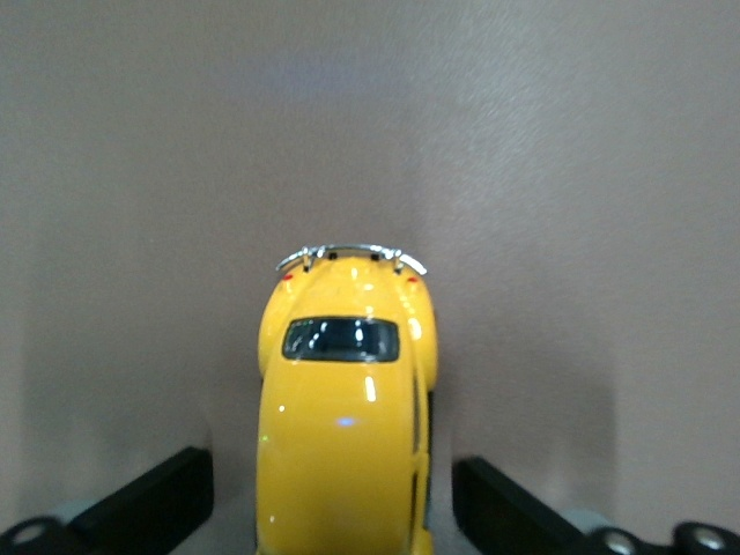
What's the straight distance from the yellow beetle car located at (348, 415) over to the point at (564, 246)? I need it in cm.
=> around 8.0 cm
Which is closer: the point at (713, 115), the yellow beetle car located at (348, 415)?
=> the yellow beetle car located at (348, 415)
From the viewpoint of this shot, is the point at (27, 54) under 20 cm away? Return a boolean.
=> true
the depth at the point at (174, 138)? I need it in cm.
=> around 13.7 cm
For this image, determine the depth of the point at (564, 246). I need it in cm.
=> around 12.9 cm
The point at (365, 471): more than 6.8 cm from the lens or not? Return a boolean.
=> true
